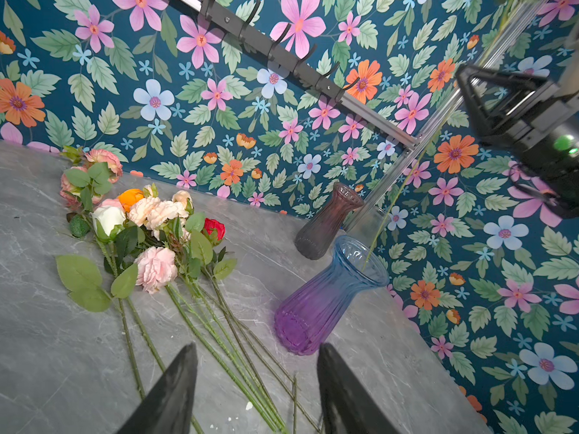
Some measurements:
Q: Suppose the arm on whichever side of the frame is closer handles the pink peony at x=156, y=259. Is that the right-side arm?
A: no
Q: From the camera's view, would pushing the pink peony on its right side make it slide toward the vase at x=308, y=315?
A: no
